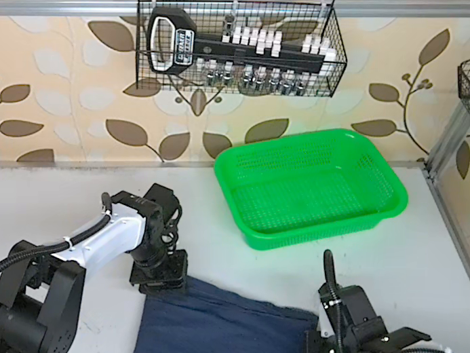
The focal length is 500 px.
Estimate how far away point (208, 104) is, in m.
1.134
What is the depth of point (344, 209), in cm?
114.3
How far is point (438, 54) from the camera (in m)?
1.035
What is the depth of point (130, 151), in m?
1.227
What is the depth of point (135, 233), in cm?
72.0
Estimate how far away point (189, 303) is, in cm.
94.6
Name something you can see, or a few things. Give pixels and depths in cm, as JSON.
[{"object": "green perforated plastic basket", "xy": [284, 190], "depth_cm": 117.4}, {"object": "black handheld tool in basket", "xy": [173, 45], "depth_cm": 86.7}]
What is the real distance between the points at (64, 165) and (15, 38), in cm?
33.9
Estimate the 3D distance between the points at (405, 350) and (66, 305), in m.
0.424
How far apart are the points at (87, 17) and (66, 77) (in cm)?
14.2
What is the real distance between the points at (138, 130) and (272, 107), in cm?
31.6
